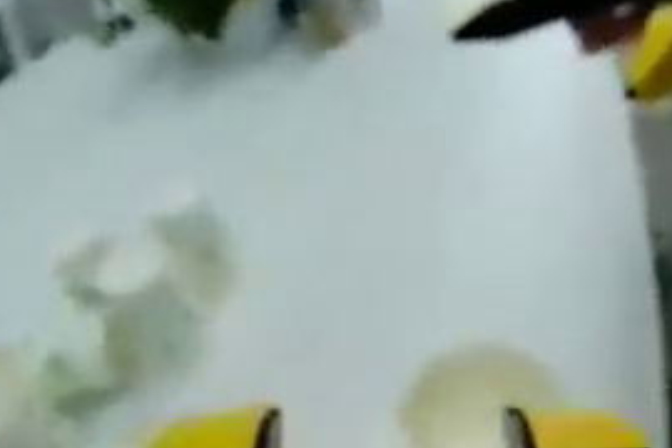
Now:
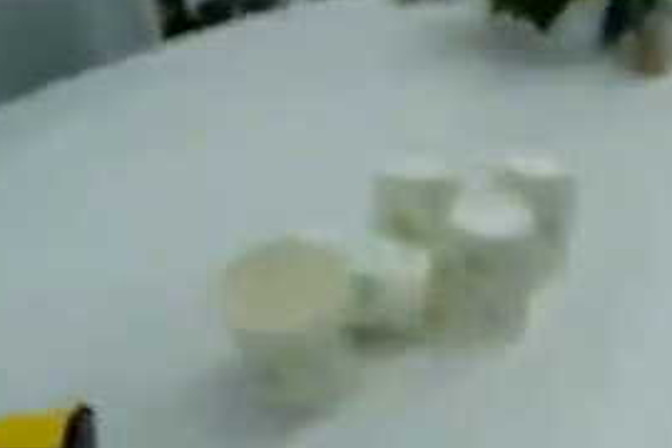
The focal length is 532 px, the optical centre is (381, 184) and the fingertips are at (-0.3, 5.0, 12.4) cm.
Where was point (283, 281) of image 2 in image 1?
out of view
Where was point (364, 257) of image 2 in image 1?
[50, 338]
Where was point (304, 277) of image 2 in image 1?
out of view
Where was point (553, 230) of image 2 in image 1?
[211, 252]
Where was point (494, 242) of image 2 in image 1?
[132, 295]
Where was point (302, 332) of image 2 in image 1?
[6, 423]
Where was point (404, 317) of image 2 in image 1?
[96, 377]
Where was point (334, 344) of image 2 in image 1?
[50, 421]
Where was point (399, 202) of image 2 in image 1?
[70, 276]
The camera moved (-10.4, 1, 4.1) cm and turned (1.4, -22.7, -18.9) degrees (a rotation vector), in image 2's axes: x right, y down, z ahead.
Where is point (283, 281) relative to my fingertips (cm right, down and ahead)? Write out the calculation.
Same point in image 1: out of view, so can't triangulate
Depth ≈ 26.6 cm
Right of the camera ≈ -5.0 cm
Down from the camera ≈ 5.0 cm
Offset = (right, down, depth) - fingertips = (-5.0, 5.0, 26.6) - (-0.3, 5.0, 12.4) = (-4.7, 0.0, 14.2) cm
Between the fingers? no
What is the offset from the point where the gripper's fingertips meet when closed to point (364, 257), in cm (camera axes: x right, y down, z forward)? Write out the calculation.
Same point in image 1: (50, 338)
Lens distortion: too large to triangulate
Depth ≈ 31.2 cm
Right of the camera = (x - centre x) · depth / focal length = (364 - 381) · 31.2 / 532 = -1.0 cm
Down from the camera = (y - centre y) · depth / focal length = (257 - 184) · 31.2 / 532 = 4.3 cm
Offset = (right, down, depth) - fingertips = (-1.0, 4.3, 31.2) - (-0.3, 5.0, 12.4) = (-0.7, -0.7, 18.8) cm
Between the fingers? no
